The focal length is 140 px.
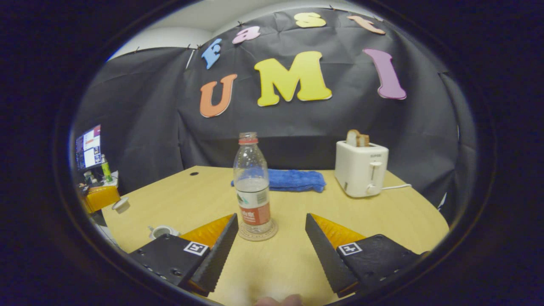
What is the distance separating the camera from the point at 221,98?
774mm

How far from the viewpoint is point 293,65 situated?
532 millimetres

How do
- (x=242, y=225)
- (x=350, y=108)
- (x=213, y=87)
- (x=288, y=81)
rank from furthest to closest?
(x=213, y=87) → (x=288, y=81) → (x=350, y=108) → (x=242, y=225)

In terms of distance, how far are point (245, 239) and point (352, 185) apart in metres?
0.331

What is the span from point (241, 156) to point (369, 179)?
0.343 meters

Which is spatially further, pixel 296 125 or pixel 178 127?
pixel 178 127

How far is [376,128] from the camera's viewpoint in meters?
0.439

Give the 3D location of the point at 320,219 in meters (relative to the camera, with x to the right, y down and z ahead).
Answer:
(0.049, 0.073, 0.121)

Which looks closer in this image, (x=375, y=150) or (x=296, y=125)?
(x=375, y=150)

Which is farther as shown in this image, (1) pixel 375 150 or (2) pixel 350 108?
(2) pixel 350 108

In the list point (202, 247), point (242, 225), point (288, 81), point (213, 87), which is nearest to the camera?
point (202, 247)

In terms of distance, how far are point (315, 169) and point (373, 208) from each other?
14.94 inches

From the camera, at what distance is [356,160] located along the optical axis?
1.061ft

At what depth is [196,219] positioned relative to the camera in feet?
0.974

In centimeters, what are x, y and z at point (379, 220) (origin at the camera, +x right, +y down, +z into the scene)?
(25.7, 17.6, 21.8)

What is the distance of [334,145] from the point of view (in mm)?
551

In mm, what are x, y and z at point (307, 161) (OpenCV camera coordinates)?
(166, 29, 630)

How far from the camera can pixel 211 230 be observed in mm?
98

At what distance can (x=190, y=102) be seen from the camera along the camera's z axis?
92.3 cm

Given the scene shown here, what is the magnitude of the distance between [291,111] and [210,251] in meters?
0.619

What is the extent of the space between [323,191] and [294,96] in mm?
469

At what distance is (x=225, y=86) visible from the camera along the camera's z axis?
75.4 centimetres

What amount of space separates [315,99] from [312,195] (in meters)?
0.442
